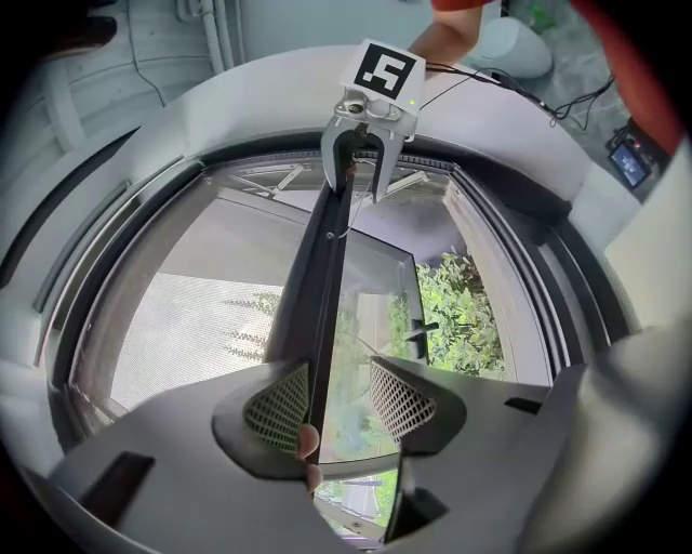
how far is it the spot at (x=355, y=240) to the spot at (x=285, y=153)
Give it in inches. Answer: 13.7 inches
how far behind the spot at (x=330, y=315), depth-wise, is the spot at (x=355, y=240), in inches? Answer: 17.6 inches
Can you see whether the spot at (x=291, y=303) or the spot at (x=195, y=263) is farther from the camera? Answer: The spot at (x=195, y=263)
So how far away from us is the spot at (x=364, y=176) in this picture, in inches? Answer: 16.6 inches
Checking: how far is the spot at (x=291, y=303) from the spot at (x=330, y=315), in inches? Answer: 1.2 inches
